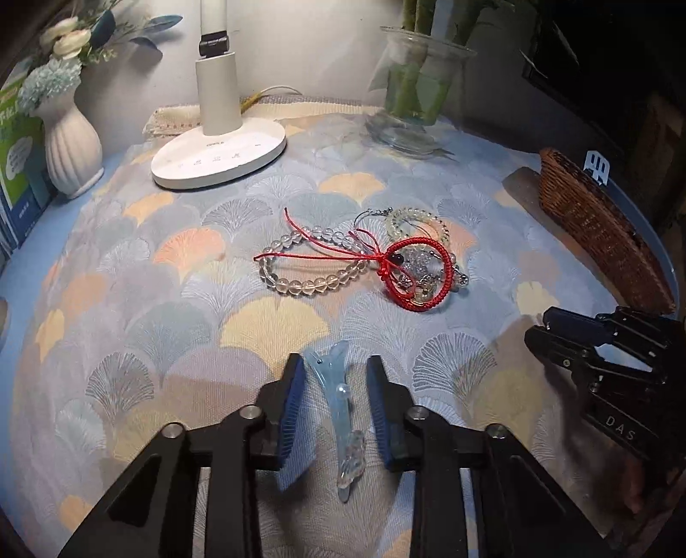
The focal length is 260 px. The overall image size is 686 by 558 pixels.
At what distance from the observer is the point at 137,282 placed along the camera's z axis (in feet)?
0.480

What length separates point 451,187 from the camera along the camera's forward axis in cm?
24.2

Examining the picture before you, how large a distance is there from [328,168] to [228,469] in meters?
0.250

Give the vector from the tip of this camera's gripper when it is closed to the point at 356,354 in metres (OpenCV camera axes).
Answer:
(0.010, -0.003, 0.005)

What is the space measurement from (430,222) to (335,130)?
0.188 m

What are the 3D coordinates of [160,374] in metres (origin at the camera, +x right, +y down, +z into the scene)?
(-0.096, 0.044, 0.116)

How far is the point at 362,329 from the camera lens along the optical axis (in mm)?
144

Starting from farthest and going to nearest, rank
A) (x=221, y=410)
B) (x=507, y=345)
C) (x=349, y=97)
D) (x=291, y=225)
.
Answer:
1. (x=349, y=97)
2. (x=291, y=225)
3. (x=507, y=345)
4. (x=221, y=410)

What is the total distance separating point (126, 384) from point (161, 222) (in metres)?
0.135

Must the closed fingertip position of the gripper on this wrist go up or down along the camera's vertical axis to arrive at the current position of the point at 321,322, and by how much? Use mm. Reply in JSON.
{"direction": "up", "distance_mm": 19}

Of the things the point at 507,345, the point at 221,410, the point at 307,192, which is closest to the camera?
the point at 221,410

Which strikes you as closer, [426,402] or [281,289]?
[426,402]

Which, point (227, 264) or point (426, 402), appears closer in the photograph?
point (426, 402)

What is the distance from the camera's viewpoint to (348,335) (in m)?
0.141

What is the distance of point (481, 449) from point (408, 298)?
102 millimetres

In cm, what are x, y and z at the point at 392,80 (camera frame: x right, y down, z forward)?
(6.2, -24.0, 22.2)

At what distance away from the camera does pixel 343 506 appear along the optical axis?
0.091 m

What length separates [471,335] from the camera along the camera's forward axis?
147 millimetres

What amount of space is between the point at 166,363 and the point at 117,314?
0.194 feet

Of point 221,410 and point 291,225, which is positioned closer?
point 221,410

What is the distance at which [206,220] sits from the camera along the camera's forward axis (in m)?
0.184

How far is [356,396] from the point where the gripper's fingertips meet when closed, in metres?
0.020

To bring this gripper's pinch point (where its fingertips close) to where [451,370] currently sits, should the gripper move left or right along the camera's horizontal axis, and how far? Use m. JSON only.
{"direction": "right", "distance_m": 0.064}

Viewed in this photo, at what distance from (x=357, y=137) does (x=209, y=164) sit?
17.6 cm

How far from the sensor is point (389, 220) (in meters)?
0.199

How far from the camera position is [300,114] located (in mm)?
306

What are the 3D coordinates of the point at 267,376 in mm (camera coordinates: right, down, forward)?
(-35, 41, 124)
